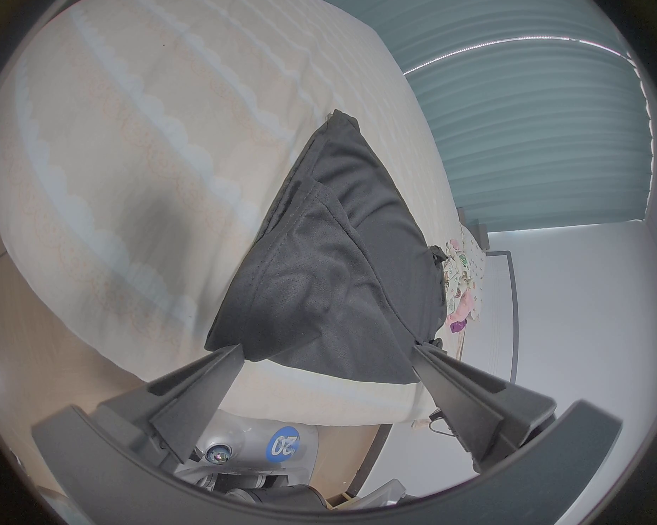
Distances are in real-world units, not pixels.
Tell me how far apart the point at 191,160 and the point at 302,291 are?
12.2cm

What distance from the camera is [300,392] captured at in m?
0.15

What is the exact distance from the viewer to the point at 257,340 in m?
0.11

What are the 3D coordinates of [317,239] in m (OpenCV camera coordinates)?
(-0.010, -0.020, 0.160)

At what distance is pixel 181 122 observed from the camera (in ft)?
0.27

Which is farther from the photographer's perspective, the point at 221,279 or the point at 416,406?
the point at 416,406

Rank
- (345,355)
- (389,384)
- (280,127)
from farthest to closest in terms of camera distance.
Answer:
(389,384)
(345,355)
(280,127)

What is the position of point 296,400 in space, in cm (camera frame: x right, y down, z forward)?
(-2.9, 12.8, 14.5)

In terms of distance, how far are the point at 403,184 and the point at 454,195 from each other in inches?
65.88

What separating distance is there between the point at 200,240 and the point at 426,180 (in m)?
0.66

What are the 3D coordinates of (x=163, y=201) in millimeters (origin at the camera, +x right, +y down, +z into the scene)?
(-97, -36, 82)

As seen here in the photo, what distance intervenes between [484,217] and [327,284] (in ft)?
7.20

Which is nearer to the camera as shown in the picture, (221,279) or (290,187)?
(221,279)

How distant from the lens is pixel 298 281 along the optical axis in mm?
139

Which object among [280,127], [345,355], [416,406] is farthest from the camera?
[416,406]

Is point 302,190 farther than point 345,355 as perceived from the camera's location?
No

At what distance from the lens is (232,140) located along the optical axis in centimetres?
11.2

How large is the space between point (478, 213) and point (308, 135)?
6.966 ft

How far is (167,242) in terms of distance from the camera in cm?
8.5

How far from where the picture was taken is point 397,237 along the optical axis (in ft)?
0.98

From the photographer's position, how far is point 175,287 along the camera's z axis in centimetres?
8.7

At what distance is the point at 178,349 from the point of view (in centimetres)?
8.6

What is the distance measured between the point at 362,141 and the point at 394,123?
0.26 metres
